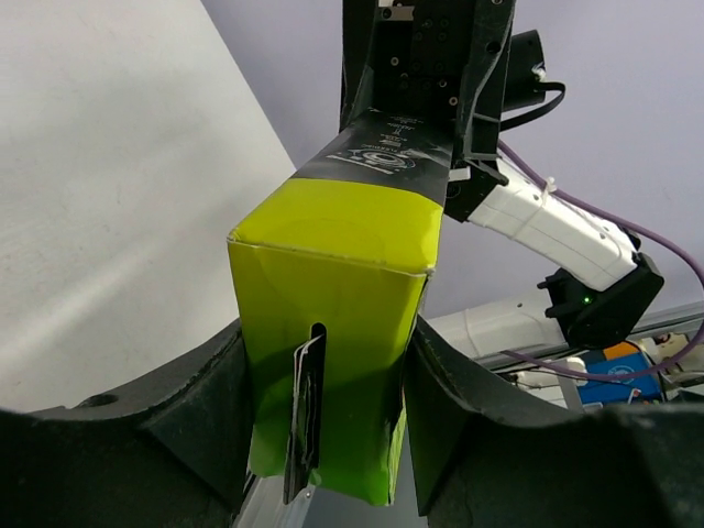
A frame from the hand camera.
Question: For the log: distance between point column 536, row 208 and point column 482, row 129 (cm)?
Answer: 16.0

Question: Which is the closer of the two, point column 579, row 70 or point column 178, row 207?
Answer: point column 178, row 207

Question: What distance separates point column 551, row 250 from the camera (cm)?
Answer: 43.5

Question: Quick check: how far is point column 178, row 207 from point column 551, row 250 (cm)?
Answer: 41.6

